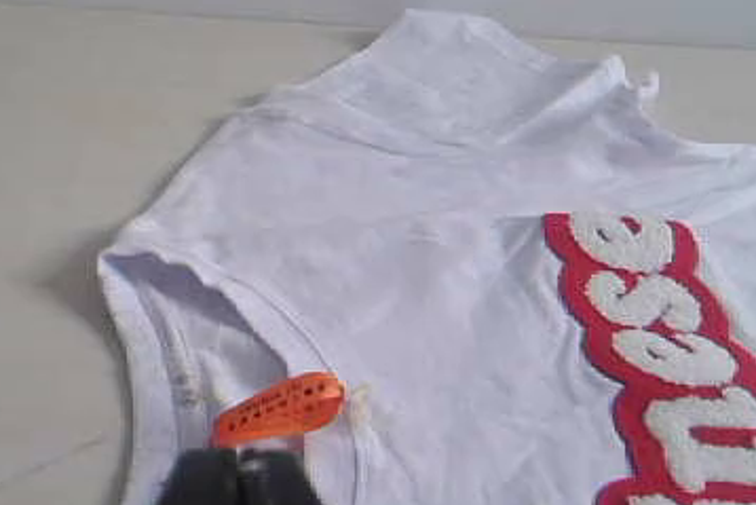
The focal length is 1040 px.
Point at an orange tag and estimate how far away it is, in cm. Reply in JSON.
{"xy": [279, 408], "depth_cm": 35.5}
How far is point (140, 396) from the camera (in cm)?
38.0
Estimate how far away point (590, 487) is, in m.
0.36
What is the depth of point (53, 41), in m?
0.63
